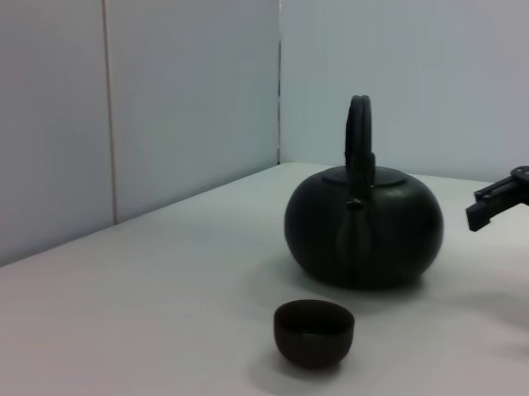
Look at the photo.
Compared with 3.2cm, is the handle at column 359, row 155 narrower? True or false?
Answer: True.
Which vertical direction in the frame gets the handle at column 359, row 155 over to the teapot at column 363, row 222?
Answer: Down.
